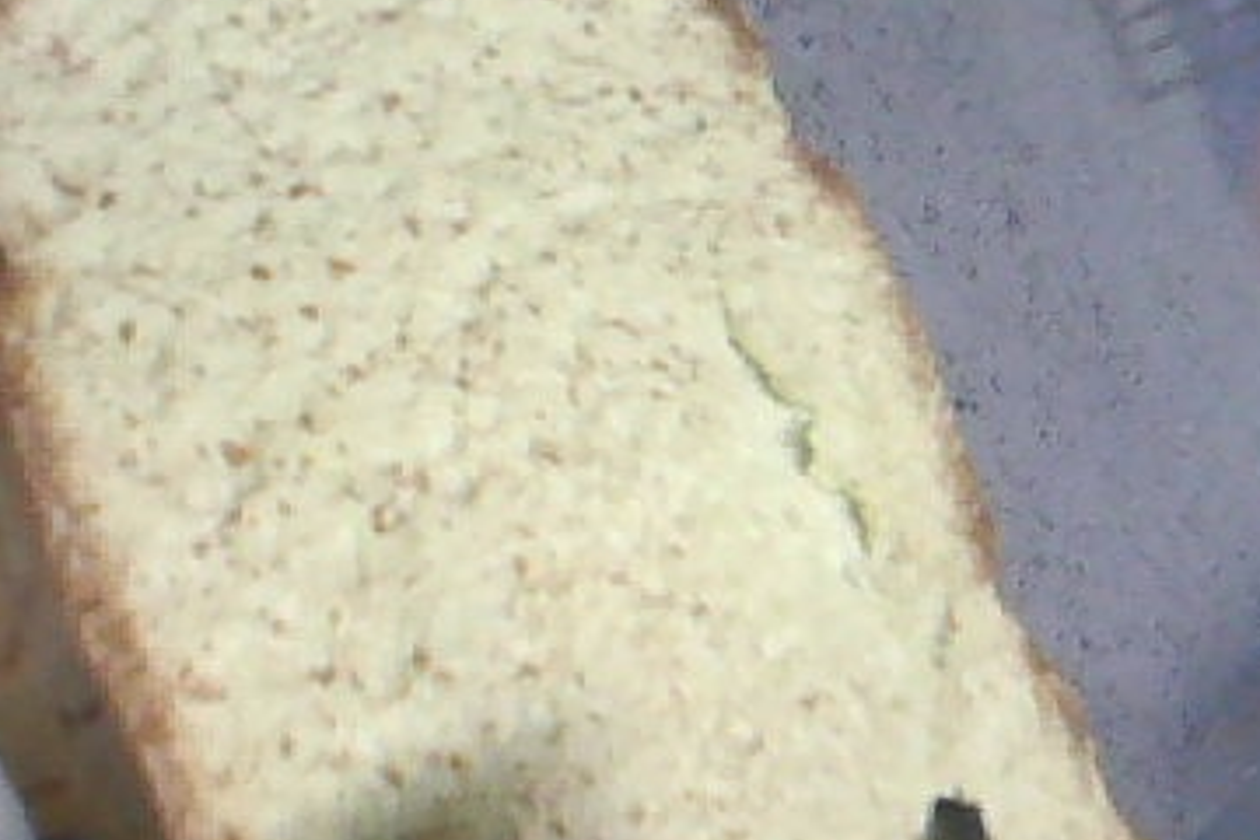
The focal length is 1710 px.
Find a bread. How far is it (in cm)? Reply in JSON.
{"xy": [467, 540], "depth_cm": 16.5}
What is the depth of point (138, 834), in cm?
15.2
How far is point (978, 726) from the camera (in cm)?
19.4
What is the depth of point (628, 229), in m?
0.18
